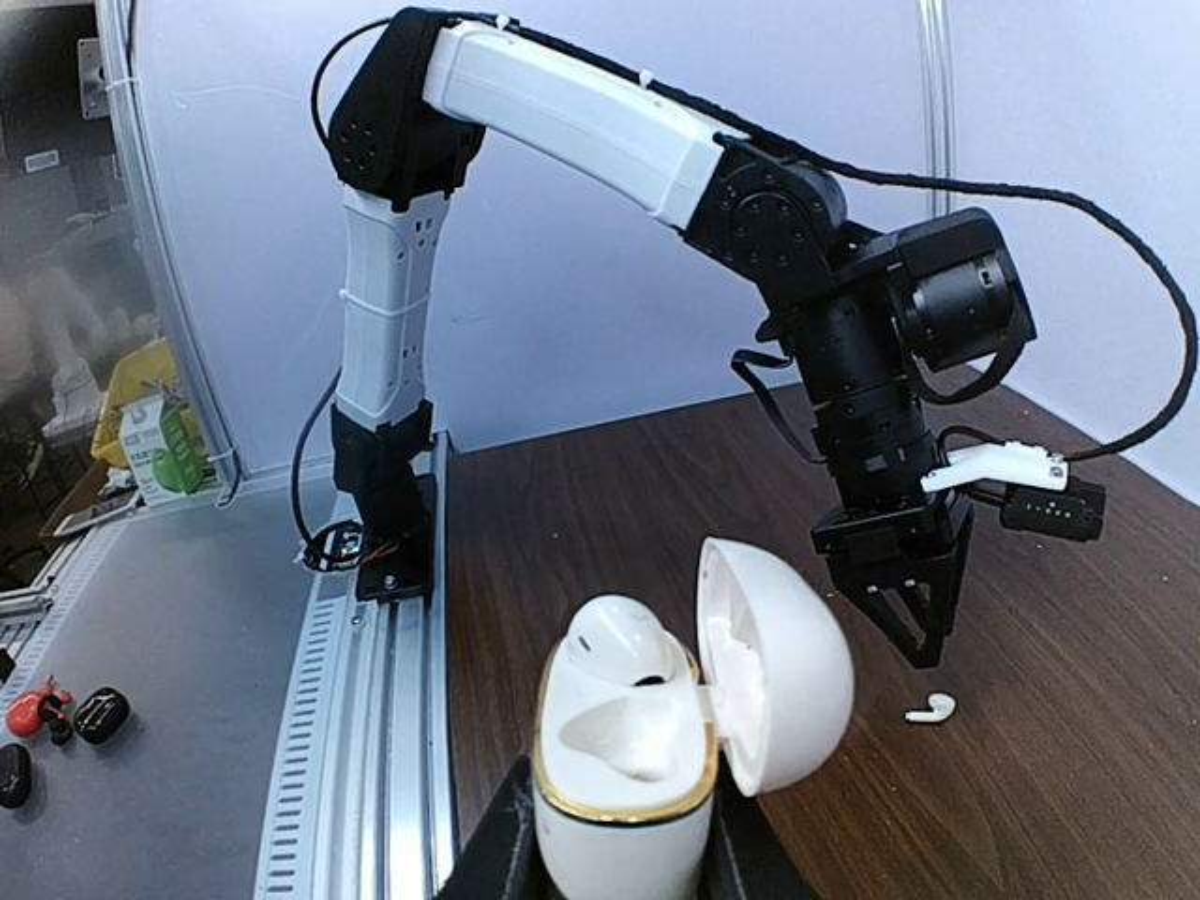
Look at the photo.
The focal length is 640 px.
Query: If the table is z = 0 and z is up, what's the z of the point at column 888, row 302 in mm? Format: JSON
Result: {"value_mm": 242}
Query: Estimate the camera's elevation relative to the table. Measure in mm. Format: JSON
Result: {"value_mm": 331}
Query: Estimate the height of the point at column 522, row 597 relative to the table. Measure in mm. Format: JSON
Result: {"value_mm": 0}
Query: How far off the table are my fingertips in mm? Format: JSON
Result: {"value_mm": 239}
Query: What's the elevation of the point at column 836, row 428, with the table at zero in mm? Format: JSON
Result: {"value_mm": 182}
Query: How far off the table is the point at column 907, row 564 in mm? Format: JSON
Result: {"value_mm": 129}
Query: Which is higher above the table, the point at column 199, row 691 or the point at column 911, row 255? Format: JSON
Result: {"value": "point at column 911, row 255"}
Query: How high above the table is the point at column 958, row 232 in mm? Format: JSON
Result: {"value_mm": 280}
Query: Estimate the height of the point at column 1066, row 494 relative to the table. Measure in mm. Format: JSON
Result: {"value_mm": 171}
